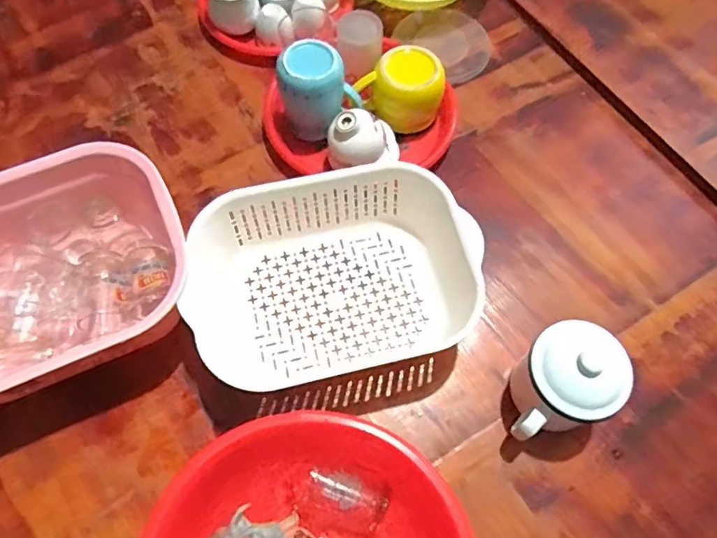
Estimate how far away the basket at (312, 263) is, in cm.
59.5
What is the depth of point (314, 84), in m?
0.649
